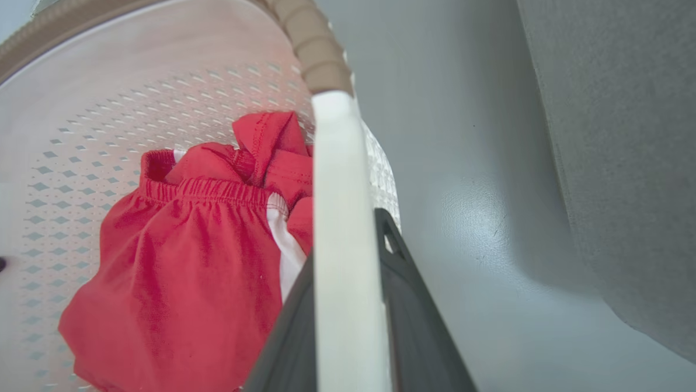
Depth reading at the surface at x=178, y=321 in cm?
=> 13.0 centimeters
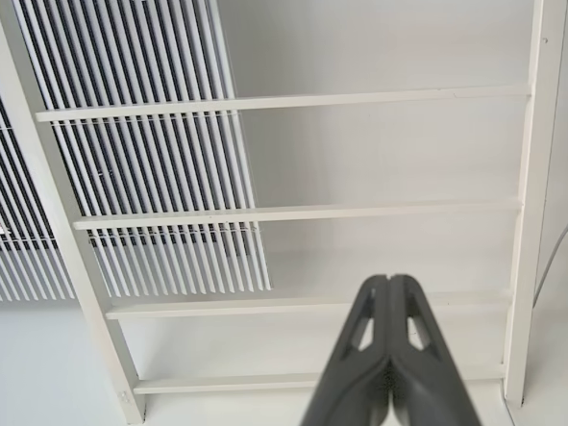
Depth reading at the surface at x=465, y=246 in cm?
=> 106.4 centimeters
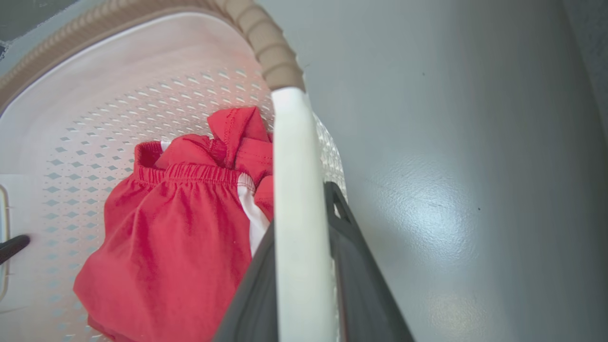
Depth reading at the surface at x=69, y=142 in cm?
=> 19.1 centimeters
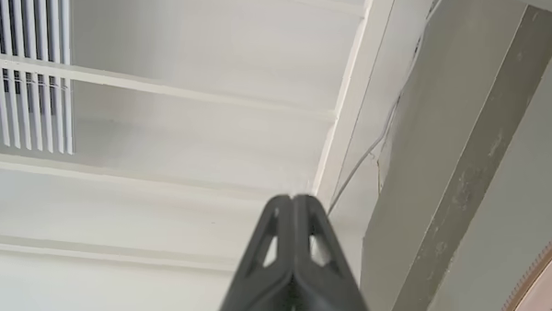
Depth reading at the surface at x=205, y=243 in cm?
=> 105.3 centimeters
